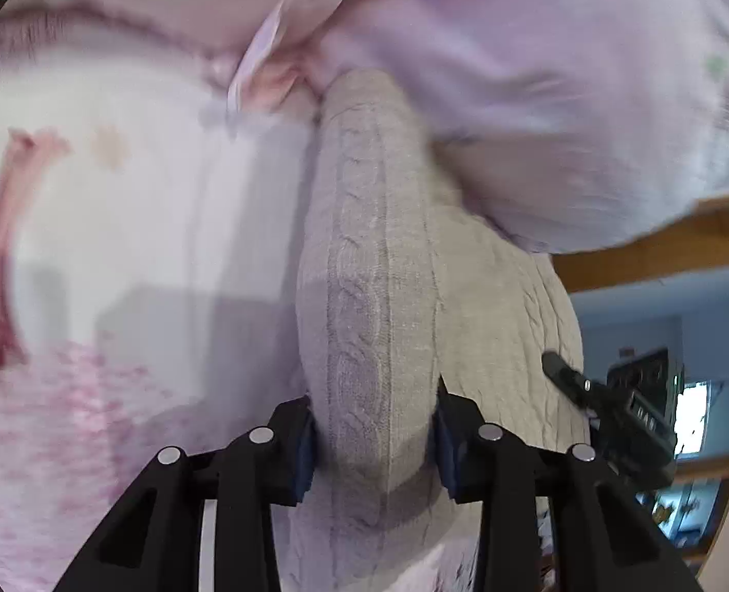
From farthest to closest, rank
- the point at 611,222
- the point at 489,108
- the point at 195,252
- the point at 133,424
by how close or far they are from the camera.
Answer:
the point at 611,222
the point at 489,108
the point at 195,252
the point at 133,424

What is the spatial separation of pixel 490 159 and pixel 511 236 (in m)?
0.157

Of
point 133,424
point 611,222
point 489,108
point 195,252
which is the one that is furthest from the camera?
point 611,222

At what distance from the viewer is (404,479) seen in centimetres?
8.7

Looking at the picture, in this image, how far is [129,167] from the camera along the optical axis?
9.2 centimetres

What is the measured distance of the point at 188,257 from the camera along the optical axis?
0.361ft

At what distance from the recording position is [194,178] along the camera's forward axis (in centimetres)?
11.3

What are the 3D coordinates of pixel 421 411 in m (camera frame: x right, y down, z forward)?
(0.017, 0.035, 0.091)

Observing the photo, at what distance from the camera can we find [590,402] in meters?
0.190

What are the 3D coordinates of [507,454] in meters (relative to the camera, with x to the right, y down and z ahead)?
(0.035, 0.040, 0.066)

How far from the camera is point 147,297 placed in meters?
0.096

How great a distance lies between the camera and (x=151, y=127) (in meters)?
0.098

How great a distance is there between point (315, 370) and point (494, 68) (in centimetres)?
17.3

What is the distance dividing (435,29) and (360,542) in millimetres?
238

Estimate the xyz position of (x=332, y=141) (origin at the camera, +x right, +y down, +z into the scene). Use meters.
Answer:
(-0.014, -0.067, 0.126)

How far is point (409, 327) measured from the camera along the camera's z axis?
9.2cm

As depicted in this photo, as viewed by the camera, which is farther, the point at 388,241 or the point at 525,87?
the point at 525,87

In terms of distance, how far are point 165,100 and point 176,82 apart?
0.042 ft

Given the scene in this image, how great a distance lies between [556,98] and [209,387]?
0.225 meters

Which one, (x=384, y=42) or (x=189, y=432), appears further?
(x=384, y=42)

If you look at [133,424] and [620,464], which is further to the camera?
[620,464]

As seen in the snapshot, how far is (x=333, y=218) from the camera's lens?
105 millimetres

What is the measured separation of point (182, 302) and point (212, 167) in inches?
2.38
